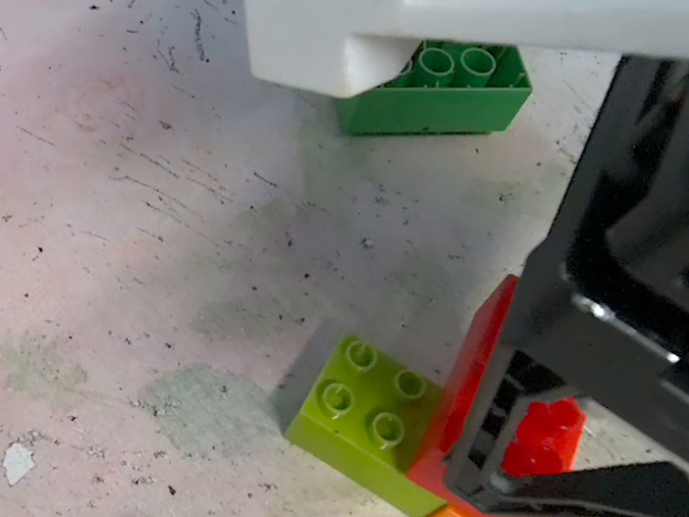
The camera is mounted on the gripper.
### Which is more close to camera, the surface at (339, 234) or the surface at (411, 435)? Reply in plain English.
The surface at (411, 435) is nearer the lens.

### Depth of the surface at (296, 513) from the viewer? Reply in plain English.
It's 8.1 in away.

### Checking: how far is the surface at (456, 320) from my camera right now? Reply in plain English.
Around 10.3 in.

